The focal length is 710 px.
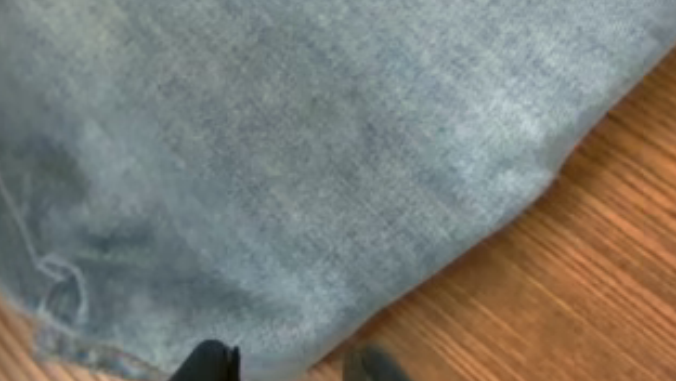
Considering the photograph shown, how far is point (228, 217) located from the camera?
0.225m

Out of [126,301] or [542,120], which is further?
[126,301]

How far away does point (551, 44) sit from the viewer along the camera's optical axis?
185 millimetres

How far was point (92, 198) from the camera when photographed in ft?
0.807

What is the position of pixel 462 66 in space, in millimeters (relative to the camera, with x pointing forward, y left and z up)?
(193, -34, 34)

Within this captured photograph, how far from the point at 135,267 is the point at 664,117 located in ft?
0.554

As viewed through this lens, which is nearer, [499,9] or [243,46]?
[499,9]

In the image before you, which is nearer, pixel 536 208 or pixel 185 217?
pixel 536 208

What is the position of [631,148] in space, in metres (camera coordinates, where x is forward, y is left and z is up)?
(0.184, -0.075, 0.011)

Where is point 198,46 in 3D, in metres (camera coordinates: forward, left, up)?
(0.225, 0.046, 0.047)

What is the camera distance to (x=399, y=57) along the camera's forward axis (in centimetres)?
19.9

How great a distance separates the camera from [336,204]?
8.30 inches

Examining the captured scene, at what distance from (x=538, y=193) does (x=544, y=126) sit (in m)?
0.017

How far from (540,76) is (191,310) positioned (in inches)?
5.16

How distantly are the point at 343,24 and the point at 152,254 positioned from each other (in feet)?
0.332

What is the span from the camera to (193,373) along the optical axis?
0.270 ft

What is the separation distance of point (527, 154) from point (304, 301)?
0.079m

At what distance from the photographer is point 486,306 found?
0.658 ft

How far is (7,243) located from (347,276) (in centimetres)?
13.8

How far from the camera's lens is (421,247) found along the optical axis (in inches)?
7.84

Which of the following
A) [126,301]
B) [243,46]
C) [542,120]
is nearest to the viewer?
[542,120]

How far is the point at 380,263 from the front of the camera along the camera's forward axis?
206mm

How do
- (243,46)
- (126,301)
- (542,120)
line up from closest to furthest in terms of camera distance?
(542,120)
(243,46)
(126,301)
